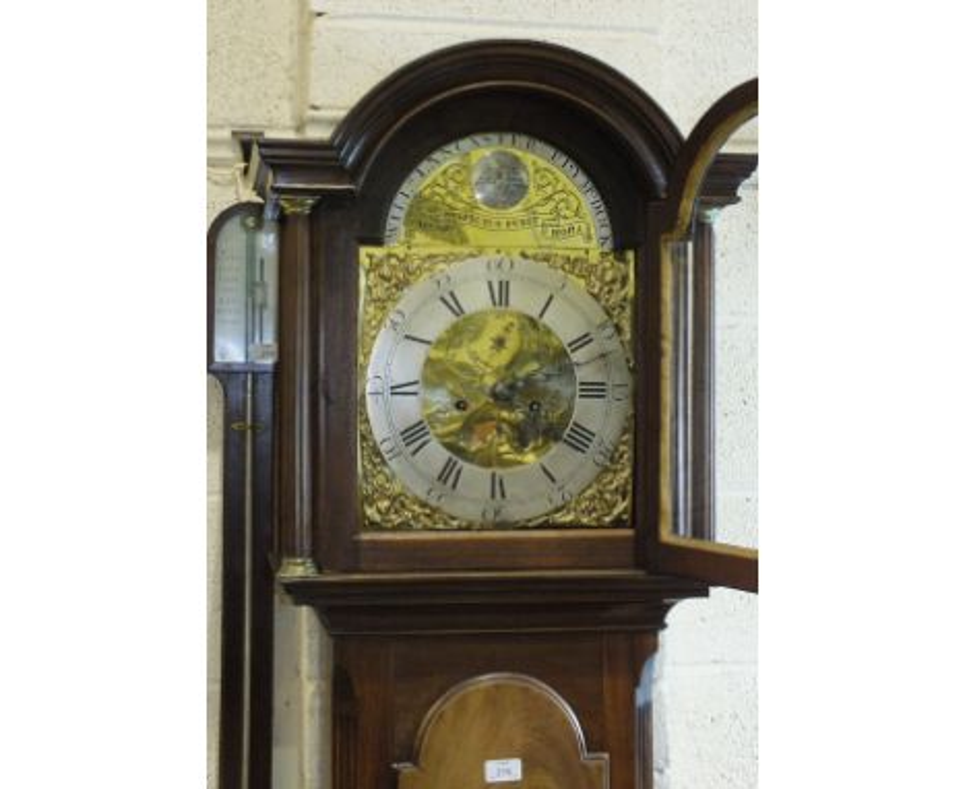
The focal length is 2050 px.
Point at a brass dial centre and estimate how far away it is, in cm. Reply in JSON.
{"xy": [498, 389], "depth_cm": 239.7}
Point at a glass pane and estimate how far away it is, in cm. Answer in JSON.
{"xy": [738, 350], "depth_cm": 237.8}
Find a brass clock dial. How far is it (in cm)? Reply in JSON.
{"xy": [496, 389], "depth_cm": 239.7}
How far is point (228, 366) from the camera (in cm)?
251.6
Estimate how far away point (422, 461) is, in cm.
238.1
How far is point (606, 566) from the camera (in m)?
2.401
